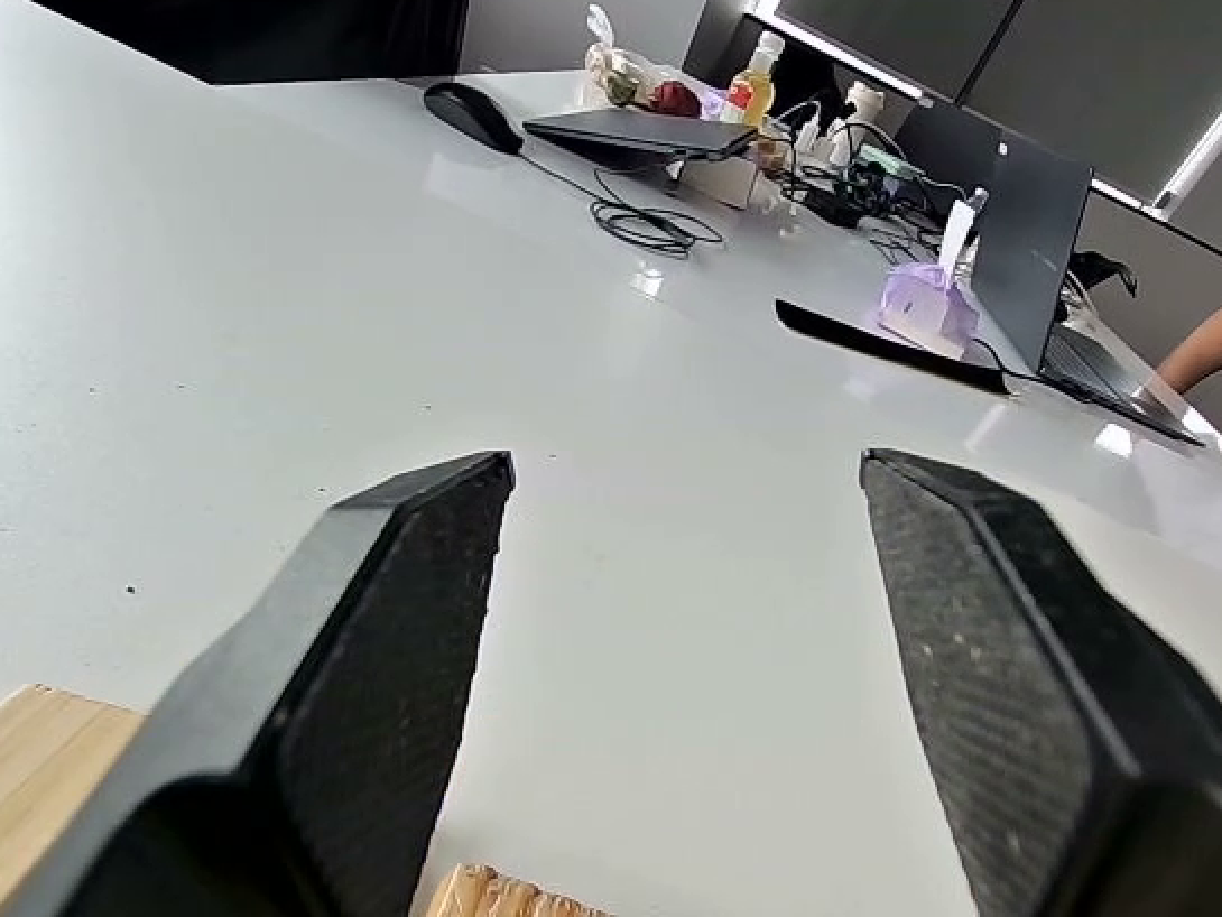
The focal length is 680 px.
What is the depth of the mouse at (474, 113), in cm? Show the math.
Real span ≈ 10.3 cm
Opposite edges: (430, 87), (523, 142)
Span in the image = √((523 - 430)² + (142 - 87)²) = 108 px
Depth = focal length · real span / span in the image = 680 · 10.3 / 108 = 64.9 cm
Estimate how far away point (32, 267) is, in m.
0.283
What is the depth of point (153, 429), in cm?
24.4
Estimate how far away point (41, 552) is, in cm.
19.4
